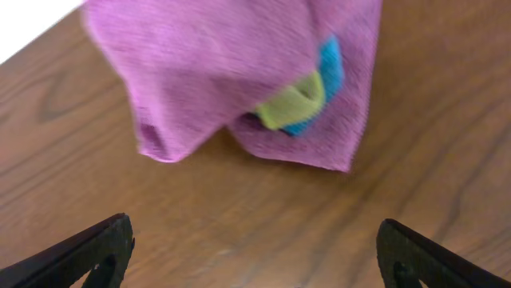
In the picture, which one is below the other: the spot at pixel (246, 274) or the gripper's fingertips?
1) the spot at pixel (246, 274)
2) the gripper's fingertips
1)
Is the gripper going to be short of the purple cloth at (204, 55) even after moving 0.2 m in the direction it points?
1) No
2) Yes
1)
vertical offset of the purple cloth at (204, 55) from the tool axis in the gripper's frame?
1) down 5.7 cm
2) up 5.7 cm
2)
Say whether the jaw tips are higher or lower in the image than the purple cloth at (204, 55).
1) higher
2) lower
2)
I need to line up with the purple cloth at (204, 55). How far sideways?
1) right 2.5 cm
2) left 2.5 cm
2)
